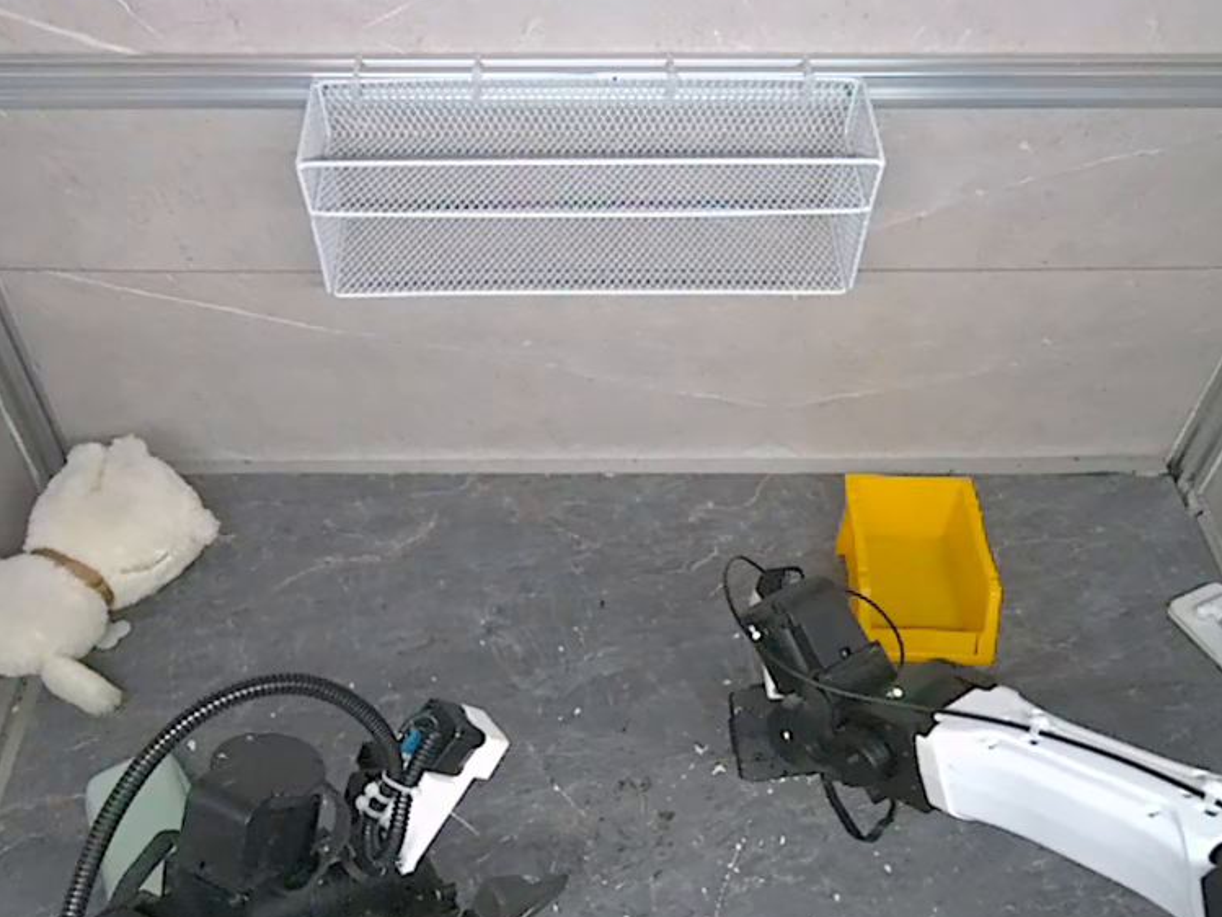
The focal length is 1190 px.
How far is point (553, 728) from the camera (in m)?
1.041
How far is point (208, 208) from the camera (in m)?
1.040
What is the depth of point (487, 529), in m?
1.192
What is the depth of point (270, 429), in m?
1.258
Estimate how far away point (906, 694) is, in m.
0.677
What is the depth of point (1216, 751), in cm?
102.8
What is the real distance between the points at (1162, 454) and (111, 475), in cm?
107.8
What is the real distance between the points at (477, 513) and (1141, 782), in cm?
76.3
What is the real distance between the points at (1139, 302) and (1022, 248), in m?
0.138
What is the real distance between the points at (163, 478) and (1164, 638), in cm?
93.8
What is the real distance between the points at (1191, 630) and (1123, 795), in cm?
64.4
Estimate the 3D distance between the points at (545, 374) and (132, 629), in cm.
46.2
